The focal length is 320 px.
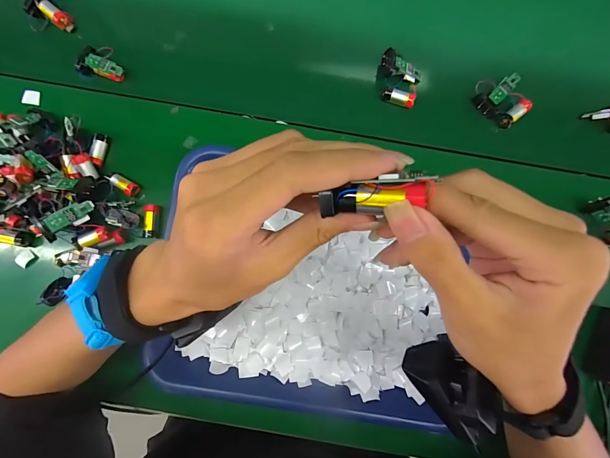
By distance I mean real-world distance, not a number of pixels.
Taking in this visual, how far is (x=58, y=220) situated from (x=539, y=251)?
0.381m

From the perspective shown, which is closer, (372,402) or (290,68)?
(372,402)

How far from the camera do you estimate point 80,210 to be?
321mm

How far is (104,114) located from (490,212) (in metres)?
0.407

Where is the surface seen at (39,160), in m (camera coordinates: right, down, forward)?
(-0.265, -0.069, 0.320)

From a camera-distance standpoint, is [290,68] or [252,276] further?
[290,68]

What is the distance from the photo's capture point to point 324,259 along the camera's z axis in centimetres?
34.7

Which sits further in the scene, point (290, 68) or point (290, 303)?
point (290, 68)

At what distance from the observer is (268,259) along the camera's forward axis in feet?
0.527

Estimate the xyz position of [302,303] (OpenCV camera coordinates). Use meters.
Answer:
(-0.003, 0.080, 0.347)

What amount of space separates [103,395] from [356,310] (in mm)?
260

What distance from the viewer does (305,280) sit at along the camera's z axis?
34.8 cm

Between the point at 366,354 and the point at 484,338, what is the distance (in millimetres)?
216

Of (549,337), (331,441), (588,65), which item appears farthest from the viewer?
(588,65)

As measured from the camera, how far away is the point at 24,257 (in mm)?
357

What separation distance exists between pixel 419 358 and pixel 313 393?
15.7 centimetres

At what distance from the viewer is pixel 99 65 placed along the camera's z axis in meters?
0.370

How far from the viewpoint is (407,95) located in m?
0.372

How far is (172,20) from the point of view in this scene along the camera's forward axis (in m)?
0.490

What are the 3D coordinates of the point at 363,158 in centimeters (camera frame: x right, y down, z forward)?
(2.4, -2.9, 13.1)

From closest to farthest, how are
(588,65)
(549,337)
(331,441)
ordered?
(549,337), (331,441), (588,65)

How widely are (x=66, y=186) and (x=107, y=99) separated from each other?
0.371 feet

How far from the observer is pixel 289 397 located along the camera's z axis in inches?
12.84
